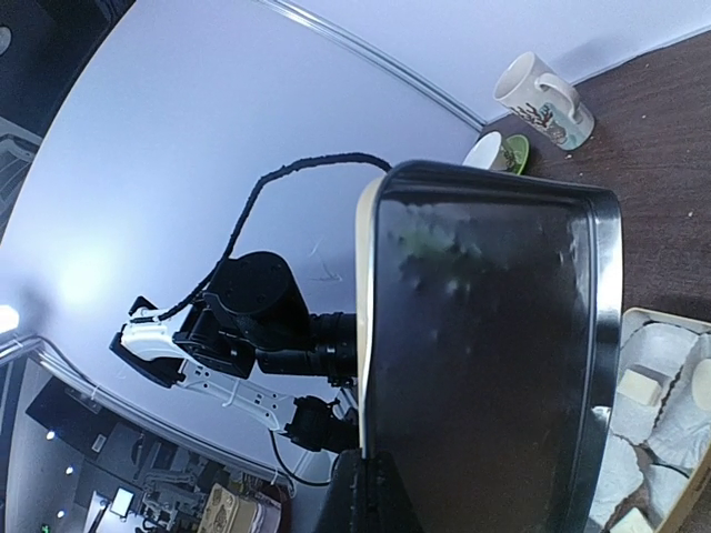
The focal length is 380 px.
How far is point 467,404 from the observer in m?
0.11

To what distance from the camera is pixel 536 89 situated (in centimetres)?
42.5

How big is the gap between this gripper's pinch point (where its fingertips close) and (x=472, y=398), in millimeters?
39

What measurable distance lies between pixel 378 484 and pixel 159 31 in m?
1.01

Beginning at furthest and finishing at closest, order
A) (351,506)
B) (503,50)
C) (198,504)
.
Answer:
(198,504) → (503,50) → (351,506)

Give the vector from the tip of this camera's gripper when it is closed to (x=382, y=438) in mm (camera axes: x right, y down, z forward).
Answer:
(4, -6, 6)

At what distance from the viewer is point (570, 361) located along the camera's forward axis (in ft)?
0.41

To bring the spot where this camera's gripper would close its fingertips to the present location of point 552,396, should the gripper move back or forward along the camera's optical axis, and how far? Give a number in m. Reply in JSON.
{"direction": "forward", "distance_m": 0.029}

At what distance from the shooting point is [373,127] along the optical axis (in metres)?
0.84

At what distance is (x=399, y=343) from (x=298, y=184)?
0.75m

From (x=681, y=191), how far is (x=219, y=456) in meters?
0.97

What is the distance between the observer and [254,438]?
79.8cm

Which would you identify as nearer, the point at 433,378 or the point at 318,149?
the point at 433,378

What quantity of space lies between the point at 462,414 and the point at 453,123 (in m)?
0.91

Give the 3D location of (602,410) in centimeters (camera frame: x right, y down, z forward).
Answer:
(10.2, 6.2, 12.9)

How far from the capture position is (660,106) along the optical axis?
1.111 feet

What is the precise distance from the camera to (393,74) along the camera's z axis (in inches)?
33.38

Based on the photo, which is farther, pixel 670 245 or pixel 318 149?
pixel 318 149

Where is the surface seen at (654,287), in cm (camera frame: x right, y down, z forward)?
(27.3, 2.1, 27.7)

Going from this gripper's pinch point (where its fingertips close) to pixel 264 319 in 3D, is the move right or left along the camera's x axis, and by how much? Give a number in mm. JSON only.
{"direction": "left", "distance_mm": 70}

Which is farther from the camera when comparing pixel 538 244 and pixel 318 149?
pixel 318 149

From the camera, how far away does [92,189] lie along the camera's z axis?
68.7cm

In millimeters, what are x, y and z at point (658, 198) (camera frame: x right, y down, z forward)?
(313, -69, 309)

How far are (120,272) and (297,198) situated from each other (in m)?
0.43

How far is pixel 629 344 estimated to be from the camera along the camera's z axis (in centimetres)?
26.2

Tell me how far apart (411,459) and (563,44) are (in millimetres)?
677

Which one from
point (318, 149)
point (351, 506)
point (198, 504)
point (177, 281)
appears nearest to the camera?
point (351, 506)
